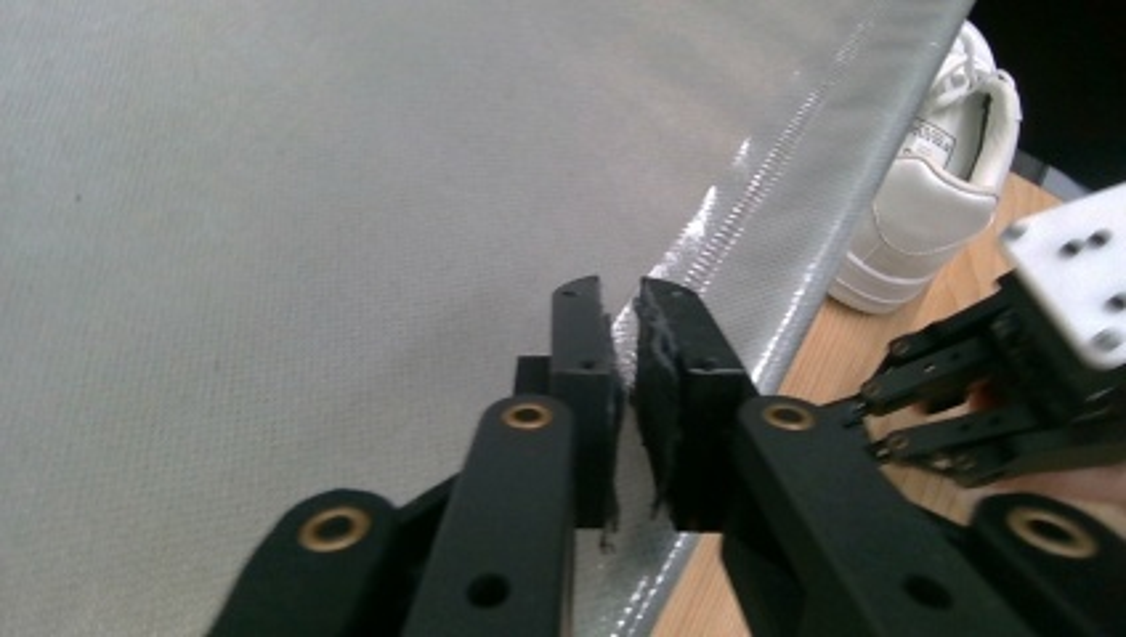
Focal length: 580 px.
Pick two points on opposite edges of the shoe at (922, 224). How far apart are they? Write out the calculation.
True span: about 15.9 cm
Edge pixels: (876, 311), (1004, 72)
Apparent span = sqrt((1004 - 876)^2 + (311 - 72)^2) = 271 px
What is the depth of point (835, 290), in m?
0.35
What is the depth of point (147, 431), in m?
0.10
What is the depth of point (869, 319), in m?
0.37
